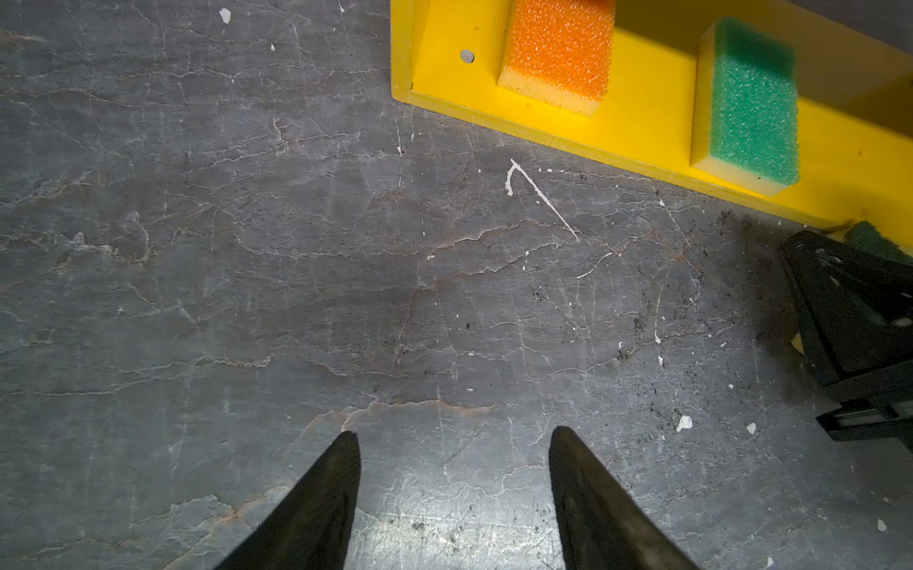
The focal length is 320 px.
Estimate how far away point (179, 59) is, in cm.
19.1
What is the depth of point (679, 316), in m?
0.220
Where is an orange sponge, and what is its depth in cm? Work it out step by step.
Pixel: (559, 32)
Edge pixels: (507, 38), (610, 59)
Size in the image = √((610 - 507)² + (59 - 38)²) = 105 px
Actual size ≈ 7.0 cm
Distance from the camera = focal length · actual size / size in the image = 320 · 7.0 / 105 = 21.3 cm
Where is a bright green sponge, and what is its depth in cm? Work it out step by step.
Pixel: (746, 111)
Edge pixels: (695, 106), (797, 106)
Size in the image = 797 - 695 = 102 px
Actual size ≈ 7.4 cm
Distance from the camera = focal length · actual size / size in the image = 320 · 7.4 / 102 = 23.2 cm
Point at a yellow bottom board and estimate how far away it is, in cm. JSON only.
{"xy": [629, 119], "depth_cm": 23.0}
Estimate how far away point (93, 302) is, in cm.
15.9
